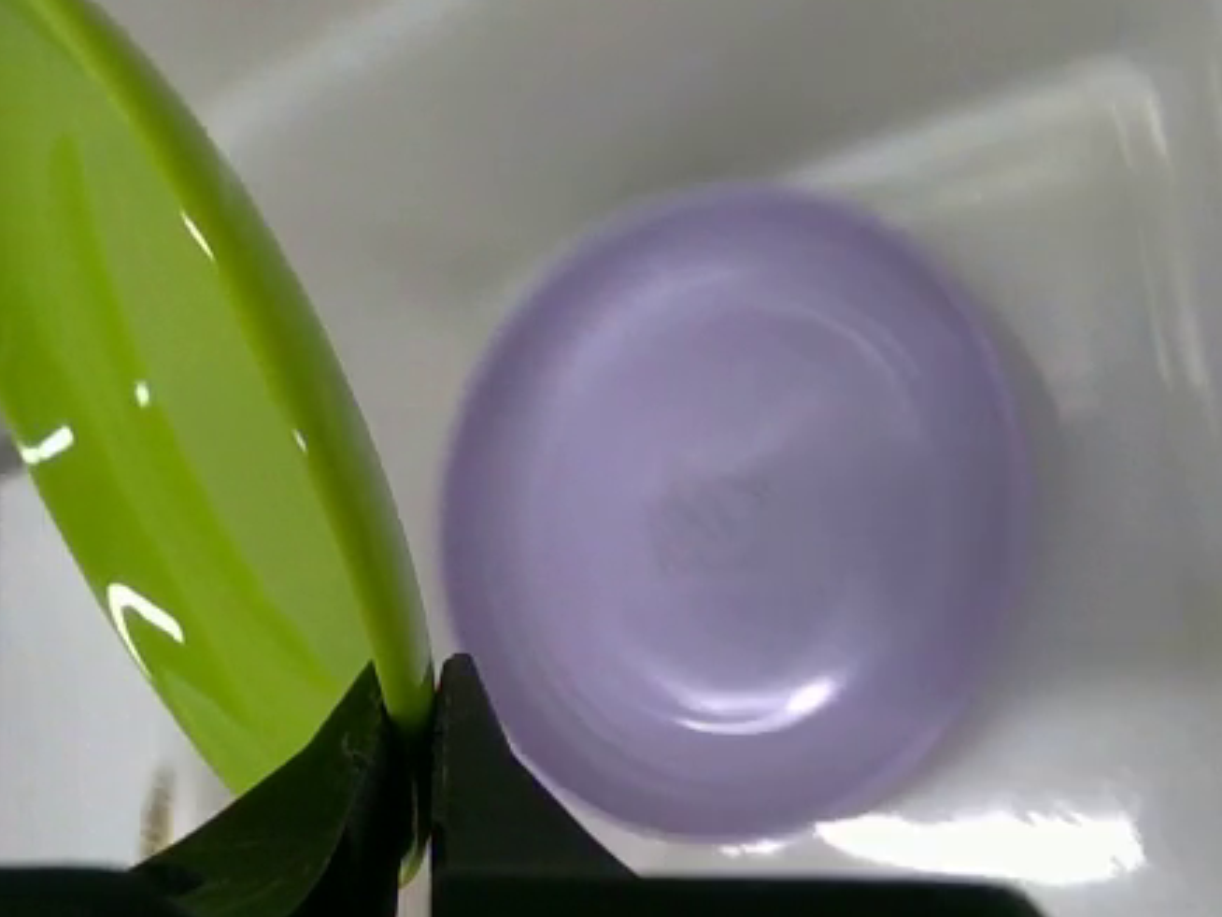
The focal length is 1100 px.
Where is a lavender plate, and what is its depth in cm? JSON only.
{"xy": [738, 472], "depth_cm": 35.1}
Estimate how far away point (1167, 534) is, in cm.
27.4
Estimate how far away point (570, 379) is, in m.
0.388
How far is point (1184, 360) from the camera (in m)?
0.275
